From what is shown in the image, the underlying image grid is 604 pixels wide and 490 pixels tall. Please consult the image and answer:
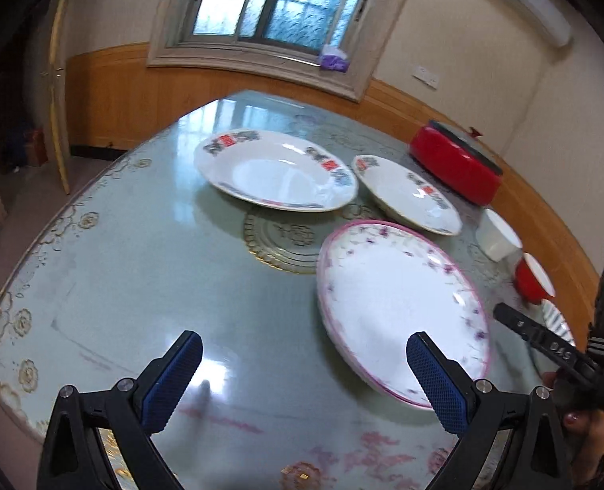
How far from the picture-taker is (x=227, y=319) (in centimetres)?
17.7

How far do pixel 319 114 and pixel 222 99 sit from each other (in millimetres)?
309

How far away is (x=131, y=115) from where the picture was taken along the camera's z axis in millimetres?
1333

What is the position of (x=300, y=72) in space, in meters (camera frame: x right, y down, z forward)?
(-0.009, -1.012, 1.173)

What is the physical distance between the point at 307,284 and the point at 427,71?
1.554 metres

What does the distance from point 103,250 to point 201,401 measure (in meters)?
0.167

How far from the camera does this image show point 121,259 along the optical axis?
18.0cm

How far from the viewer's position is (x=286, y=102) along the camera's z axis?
735mm

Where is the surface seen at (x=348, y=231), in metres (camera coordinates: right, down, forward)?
(0.048, -0.014, 0.253)

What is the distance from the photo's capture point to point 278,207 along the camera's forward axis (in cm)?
22.8

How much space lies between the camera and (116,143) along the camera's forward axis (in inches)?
58.03

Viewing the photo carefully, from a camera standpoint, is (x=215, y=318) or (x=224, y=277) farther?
(x=224, y=277)

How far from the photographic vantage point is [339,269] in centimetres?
23.1

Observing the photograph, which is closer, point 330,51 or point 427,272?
point 427,272

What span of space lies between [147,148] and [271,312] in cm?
33.6

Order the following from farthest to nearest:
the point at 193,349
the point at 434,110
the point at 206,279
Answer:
1. the point at 434,110
2. the point at 206,279
3. the point at 193,349

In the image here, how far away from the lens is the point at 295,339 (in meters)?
0.182

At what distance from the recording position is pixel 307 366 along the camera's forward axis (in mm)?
168

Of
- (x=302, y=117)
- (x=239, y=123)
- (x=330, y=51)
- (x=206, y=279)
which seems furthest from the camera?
(x=330, y=51)

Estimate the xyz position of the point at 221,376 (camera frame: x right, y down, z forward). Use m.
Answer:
(-0.056, 0.090, 0.145)

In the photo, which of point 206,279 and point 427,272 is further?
point 427,272

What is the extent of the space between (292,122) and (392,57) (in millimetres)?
1064

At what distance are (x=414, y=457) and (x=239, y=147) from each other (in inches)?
16.12
